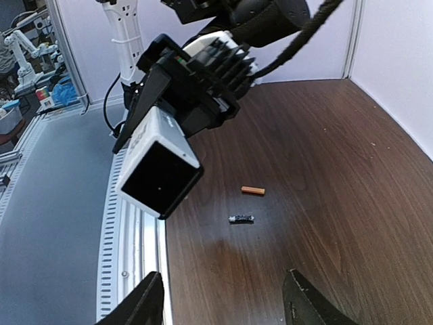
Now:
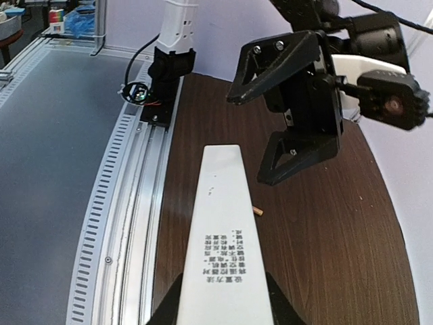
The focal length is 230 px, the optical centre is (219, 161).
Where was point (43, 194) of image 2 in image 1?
[63, 235]
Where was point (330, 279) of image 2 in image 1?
[362, 234]
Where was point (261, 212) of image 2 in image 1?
[263, 191]
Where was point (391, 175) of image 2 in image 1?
[399, 111]
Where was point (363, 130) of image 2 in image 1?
[357, 82]
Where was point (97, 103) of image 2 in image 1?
[94, 150]
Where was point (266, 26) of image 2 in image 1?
hidden
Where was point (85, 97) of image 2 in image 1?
[83, 148]
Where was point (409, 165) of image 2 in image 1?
[411, 92]
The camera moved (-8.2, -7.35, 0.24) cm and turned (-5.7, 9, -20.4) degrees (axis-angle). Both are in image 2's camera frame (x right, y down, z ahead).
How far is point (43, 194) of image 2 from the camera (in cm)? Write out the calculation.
In image 1: (63, 235)
Lens distortion: too large to triangulate
Estimated depth ~ 32.1 cm
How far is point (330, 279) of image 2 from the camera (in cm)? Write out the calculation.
In image 1: (362, 234)
Lens distortion: too large to triangulate
Estimated depth ~ 39.3 cm
